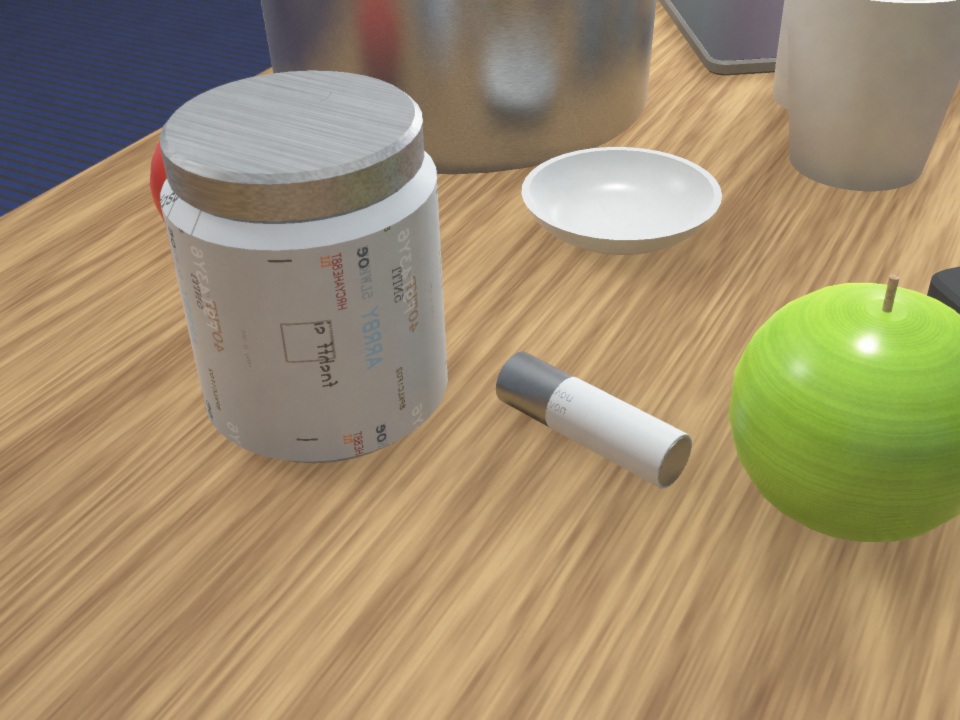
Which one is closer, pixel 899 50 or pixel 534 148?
pixel 899 50

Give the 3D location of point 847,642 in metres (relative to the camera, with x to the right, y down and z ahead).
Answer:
(0.095, 0.073, 0.288)

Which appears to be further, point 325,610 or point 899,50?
point 899,50

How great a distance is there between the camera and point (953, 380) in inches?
10.92

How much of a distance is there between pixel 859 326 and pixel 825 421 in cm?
2.7

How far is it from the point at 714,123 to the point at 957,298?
187 mm

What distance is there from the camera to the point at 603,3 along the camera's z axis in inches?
19.15

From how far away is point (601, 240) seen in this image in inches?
16.68

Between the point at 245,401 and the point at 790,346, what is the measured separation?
0.159 meters

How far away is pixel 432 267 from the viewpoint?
333 mm

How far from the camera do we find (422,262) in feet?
1.068

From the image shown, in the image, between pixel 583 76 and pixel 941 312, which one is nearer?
pixel 941 312

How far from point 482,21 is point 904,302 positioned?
0.242m

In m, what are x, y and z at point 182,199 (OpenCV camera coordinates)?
(-0.082, -0.044, 0.307)

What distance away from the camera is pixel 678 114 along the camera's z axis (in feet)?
1.827

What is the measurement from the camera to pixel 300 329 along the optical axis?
313 millimetres

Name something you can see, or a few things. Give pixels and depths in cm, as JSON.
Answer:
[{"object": "jar", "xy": [308, 261], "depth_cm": 30.0}]

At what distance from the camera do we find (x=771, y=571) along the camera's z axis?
1.012ft
